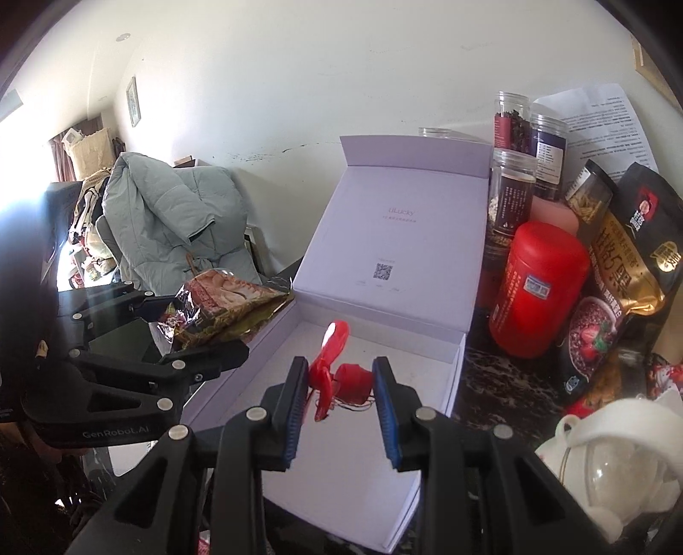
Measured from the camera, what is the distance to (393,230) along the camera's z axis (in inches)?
12.64

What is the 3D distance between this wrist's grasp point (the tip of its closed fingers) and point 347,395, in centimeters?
2.1

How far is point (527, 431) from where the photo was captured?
0.202 metres

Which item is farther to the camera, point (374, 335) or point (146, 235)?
point (146, 235)

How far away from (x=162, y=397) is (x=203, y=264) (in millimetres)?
800

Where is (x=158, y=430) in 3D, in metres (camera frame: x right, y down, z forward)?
(-0.077, 0.057, 0.081)

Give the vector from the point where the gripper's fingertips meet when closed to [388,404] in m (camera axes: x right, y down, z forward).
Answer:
(0.016, 0.001, -0.046)

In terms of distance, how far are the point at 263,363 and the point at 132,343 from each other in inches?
30.66

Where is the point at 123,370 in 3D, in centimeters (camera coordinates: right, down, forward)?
(-10.0, 3.5, 8.8)

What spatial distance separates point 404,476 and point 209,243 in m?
0.841

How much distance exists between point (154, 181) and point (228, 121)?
0.314 metres

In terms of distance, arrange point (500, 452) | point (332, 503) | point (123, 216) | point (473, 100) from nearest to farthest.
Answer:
point (500, 452), point (332, 503), point (473, 100), point (123, 216)

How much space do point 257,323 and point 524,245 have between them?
264mm

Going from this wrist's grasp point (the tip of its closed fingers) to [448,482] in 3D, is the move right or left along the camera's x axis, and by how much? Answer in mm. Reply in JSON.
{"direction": "right", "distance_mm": 25}

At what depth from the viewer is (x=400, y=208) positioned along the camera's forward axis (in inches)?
12.98

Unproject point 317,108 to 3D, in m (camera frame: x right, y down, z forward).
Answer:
(-0.051, -0.436, 0.498)

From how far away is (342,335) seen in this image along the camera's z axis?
12.1 centimetres

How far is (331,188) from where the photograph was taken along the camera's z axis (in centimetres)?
61.8

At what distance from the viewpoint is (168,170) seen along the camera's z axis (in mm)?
671

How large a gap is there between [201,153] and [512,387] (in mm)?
1236

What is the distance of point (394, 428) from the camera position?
7.3cm

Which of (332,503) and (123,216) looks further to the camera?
(123,216)

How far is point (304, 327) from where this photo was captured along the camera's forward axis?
362mm

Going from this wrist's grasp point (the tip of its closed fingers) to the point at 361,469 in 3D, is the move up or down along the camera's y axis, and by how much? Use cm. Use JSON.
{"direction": "down", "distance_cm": 12.6}

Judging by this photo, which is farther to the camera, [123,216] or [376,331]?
[123,216]

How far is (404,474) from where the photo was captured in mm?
197

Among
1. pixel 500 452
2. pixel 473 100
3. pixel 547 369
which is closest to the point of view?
pixel 500 452
